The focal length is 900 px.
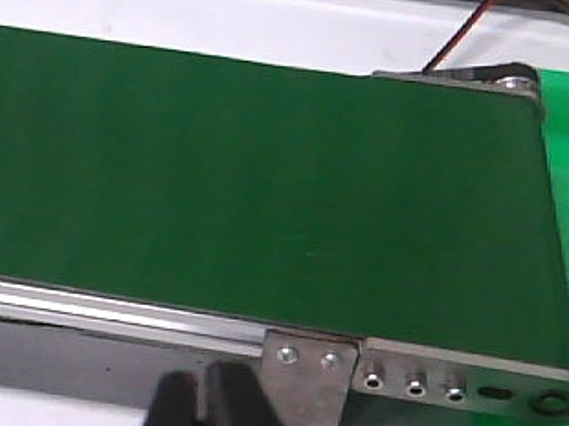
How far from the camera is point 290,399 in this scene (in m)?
0.345

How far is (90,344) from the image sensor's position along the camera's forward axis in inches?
13.77

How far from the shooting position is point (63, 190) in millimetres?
353

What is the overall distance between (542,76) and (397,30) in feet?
0.312

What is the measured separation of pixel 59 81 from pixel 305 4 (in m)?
0.199

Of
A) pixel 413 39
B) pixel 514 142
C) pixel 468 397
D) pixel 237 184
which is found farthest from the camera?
pixel 413 39

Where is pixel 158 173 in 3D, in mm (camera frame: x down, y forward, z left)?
(-16, 363, 51)

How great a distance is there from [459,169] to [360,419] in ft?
0.365

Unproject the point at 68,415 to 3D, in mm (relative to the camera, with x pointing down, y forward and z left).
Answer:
(84, 367, 89)

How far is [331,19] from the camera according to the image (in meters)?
0.538

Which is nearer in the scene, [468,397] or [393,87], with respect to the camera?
[468,397]

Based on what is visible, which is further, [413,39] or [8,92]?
[413,39]

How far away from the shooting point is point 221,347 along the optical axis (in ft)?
1.085

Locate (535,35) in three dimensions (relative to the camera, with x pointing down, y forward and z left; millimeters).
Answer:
(-104, 542, -146)

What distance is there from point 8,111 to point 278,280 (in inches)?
5.54

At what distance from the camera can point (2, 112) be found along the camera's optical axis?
0.376 m

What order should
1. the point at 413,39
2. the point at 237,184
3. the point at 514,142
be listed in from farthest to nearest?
1. the point at 413,39
2. the point at 514,142
3. the point at 237,184

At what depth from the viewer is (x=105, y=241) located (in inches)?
13.36

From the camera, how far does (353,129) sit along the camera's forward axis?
1.280 ft

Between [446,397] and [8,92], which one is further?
[8,92]

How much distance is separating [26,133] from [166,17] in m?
0.183

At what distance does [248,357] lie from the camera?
1.091ft

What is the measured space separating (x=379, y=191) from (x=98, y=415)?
0.485 ft
